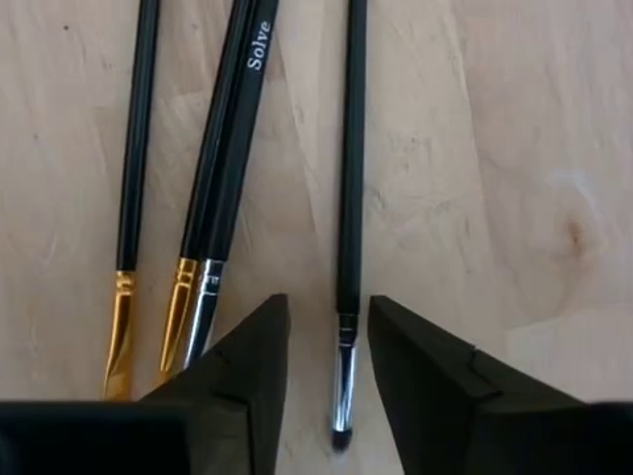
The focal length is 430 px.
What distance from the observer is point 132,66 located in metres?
0.098

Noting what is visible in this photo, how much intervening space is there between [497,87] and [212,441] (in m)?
0.113

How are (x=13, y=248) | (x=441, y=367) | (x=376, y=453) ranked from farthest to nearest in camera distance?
(x=376, y=453) → (x=13, y=248) → (x=441, y=367)

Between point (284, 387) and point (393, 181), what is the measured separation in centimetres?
5.8

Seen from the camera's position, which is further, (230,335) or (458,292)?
(458,292)

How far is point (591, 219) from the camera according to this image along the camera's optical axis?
0.127 metres

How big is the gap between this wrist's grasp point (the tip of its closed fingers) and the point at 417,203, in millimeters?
38

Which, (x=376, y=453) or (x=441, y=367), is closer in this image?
(x=441, y=367)

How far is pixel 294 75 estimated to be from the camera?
0.348 feet

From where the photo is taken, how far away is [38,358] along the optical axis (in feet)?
0.325

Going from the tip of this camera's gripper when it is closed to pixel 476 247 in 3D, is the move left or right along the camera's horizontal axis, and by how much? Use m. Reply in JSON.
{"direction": "right", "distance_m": 0.041}

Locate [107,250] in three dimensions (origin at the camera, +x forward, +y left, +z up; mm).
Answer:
(100, 51, -3)

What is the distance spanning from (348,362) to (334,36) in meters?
0.084

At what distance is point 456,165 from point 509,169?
0.015 m

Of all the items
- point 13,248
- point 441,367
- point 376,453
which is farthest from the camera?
point 376,453

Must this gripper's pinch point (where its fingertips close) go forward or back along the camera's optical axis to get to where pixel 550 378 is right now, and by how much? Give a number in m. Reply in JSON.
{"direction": "forward", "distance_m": 0.019}

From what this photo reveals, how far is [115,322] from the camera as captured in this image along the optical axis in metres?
0.100

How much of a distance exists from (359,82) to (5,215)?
0.091 metres

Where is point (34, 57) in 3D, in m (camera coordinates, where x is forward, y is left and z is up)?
(0.093, 0.065, 0.042)

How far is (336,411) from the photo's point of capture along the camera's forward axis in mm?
115

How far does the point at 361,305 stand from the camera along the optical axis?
0.115 meters

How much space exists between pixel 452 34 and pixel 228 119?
6.2 centimetres

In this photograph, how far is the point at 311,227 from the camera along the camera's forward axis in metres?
0.110

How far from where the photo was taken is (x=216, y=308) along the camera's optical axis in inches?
4.23

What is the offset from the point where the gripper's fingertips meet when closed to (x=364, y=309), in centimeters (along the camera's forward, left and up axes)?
(0.6, -1.1, 0.0)

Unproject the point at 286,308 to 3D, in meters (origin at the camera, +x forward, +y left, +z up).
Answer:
(0.102, 0.007, -0.017)
